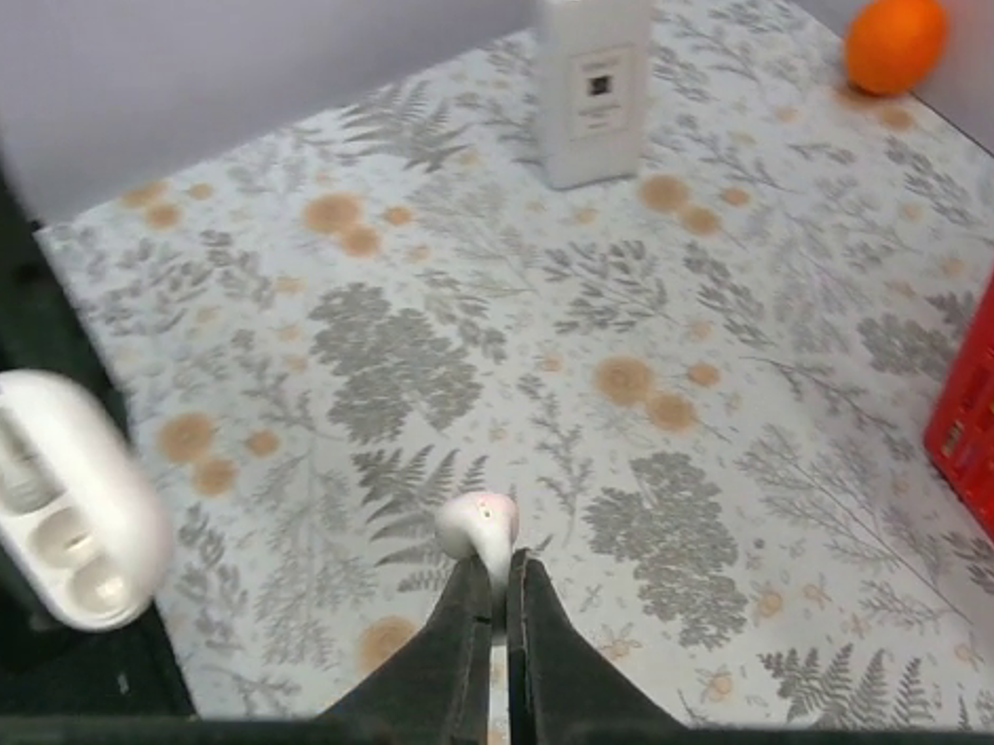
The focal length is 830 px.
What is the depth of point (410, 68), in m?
0.79
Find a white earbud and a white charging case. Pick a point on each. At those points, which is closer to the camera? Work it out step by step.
White earbud: at (480, 522), depth ≈ 14.7 cm
White charging case: at (39, 459), depth ≈ 20.4 cm
Compare the depths: 14.7 < 20.4
Closer to the camera: white earbud
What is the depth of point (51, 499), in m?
0.21
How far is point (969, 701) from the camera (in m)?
0.46
